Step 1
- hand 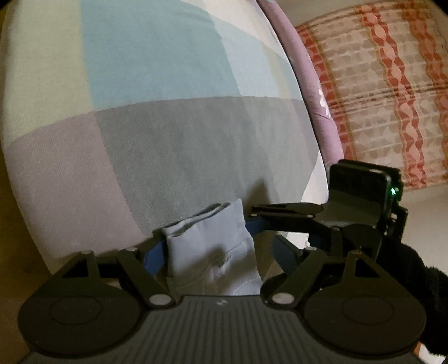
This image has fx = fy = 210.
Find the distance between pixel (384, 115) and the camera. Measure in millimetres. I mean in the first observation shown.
~1329 millimetres.
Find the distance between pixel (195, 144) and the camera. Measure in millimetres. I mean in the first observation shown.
~163 millimetres.
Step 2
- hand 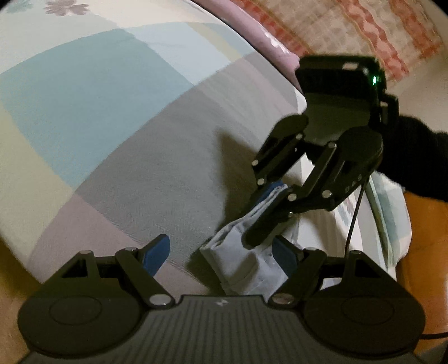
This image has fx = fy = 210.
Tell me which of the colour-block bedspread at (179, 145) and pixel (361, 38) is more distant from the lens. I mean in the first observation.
Pixel (361, 38).
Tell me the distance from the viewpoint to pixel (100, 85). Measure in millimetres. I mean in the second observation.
~166 millimetres.
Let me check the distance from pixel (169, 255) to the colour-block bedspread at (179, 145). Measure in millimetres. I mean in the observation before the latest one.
~77 millimetres.
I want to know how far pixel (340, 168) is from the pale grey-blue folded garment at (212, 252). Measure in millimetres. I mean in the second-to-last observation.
~150 millimetres.
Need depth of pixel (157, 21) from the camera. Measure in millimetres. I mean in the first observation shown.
~141 millimetres.
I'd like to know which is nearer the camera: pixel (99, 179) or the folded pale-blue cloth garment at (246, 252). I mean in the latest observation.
Pixel (99, 179).
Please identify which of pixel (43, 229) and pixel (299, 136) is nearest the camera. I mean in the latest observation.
Pixel (43, 229).
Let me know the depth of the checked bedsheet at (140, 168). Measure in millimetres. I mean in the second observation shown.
~161 millimetres.
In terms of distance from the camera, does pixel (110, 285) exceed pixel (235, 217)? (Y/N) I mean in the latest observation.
N.
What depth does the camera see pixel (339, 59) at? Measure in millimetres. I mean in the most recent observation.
~126 millimetres.
